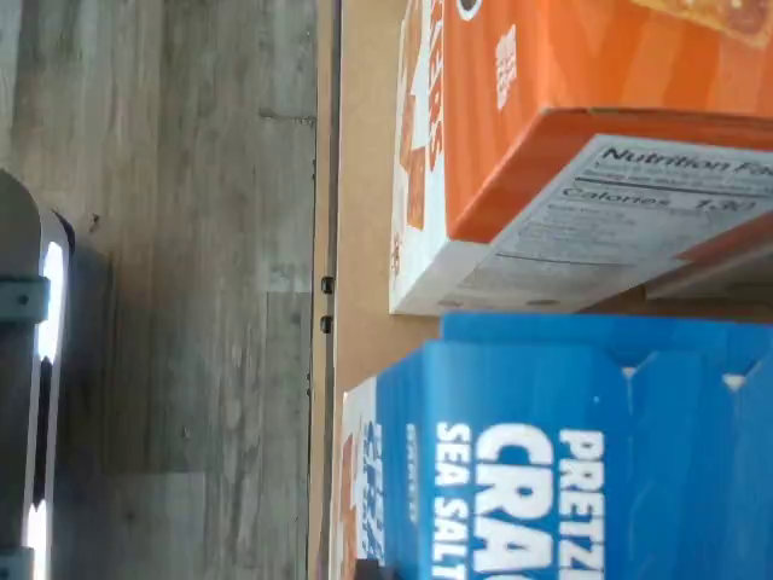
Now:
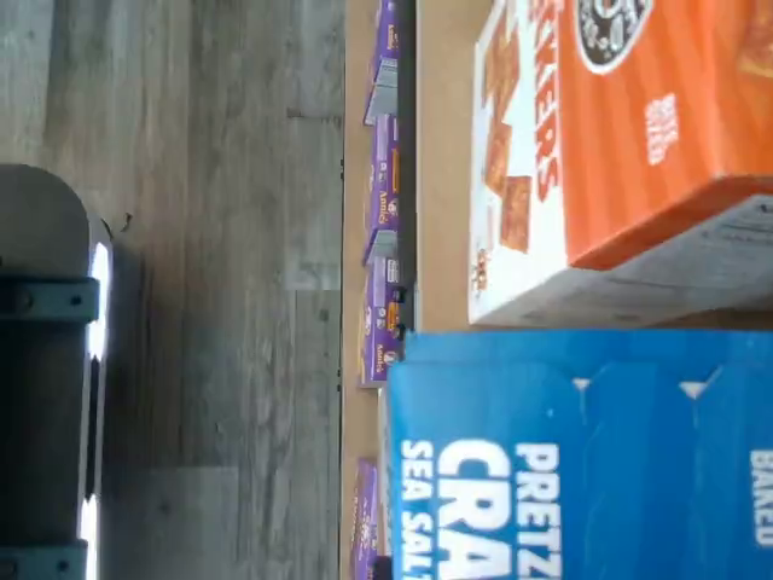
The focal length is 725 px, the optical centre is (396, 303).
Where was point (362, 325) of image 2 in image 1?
hidden
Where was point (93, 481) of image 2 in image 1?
[43, 487]
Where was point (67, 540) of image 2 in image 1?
[10, 548]
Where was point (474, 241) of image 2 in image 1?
[393, 226]
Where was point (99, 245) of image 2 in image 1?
[52, 244]
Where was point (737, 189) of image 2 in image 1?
[574, 127]
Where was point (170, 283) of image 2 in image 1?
[138, 285]
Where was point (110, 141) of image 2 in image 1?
[78, 141]
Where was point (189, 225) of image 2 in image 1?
[157, 226]
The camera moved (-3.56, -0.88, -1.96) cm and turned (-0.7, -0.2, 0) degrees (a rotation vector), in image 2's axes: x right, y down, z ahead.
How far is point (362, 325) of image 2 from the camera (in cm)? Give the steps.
Match in image 1: hidden, so can't triangulate
Depth ≈ 90.6 cm
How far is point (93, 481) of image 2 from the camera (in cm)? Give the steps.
Match in image 1: (43, 487)
Lens distortion: small
Corrected for the turn = (43, 487) rotated by (0.7, 0.2, 0) degrees = (47, 477)
Disparity in x = 47 - 93 = -46 px
Pixels from centre = 47 - 396 = -349 px
Depth = (focal length × move right - pixels from centre × move ahead) / disparity = (725 × (-3.56) - (-349) × (-1.96)) / (-46) = (-2581 - 684.04) / (-46) = -3265.04 / (-46) = 71.0 cm
